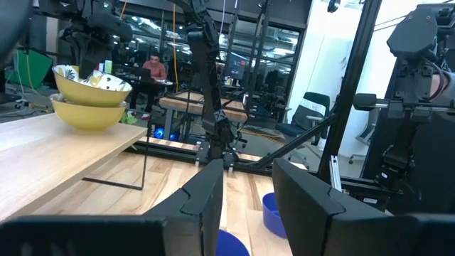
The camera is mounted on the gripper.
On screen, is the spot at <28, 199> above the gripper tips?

No

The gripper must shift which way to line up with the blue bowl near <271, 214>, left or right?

Right

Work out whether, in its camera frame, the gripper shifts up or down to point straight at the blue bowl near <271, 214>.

Down

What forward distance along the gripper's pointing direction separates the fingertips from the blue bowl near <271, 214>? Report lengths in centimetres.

29.2cm

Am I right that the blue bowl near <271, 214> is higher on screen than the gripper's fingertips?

No

